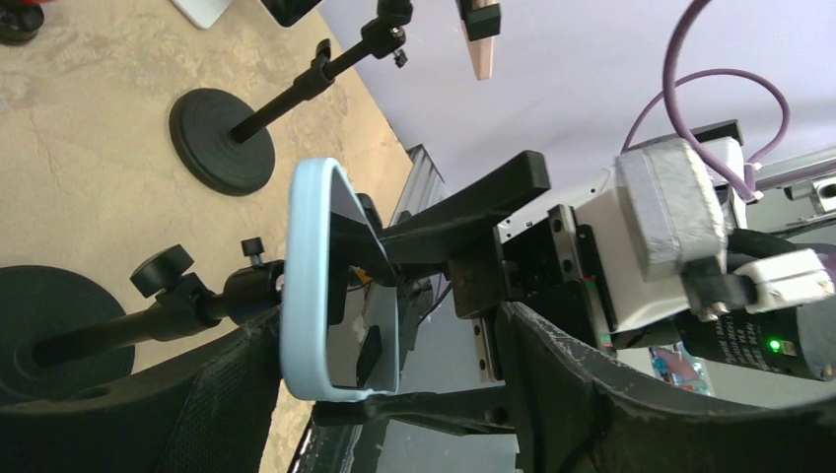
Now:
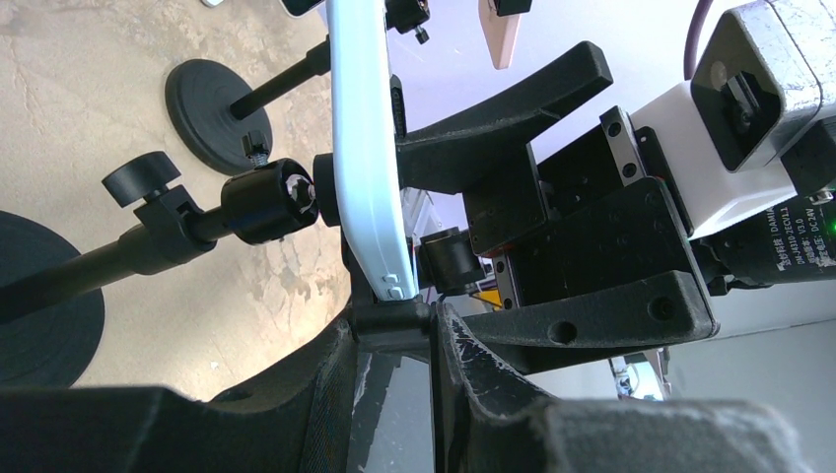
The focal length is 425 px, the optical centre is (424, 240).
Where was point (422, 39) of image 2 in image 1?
[400, 63]
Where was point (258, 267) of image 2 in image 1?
hidden
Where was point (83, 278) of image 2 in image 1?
[115, 337]
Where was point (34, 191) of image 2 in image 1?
[66, 247]
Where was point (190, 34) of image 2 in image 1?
[187, 63]
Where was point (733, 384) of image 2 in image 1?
hidden
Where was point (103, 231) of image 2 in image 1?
[128, 271]
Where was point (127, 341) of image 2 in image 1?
hidden
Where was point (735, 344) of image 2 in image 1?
hidden
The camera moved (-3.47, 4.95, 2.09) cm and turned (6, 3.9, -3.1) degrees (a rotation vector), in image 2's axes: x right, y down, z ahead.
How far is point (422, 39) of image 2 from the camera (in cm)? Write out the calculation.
Same point in image 1: (400, 63)
Lens distortion: small
Without the rotation = (400, 63) rotated by (-6, -3.9, 3.1) degrees = (380, 111)
Disparity in y = 111 - 39 = 72 px
Pixels from centre = 111 - 240 = -129 px
Depth = (focal length × move down - pixels from centre × move ahead) / disparity = (425 × 4.95 - (-129) × 2.09) / 72 = (2103.75 - (-269.61)) / 72 = 2373.36 / 72 = 33.0 cm
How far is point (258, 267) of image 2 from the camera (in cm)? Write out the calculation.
Same point in image 1: hidden, so can't triangulate
Depth by eye ≈ 40.3 cm
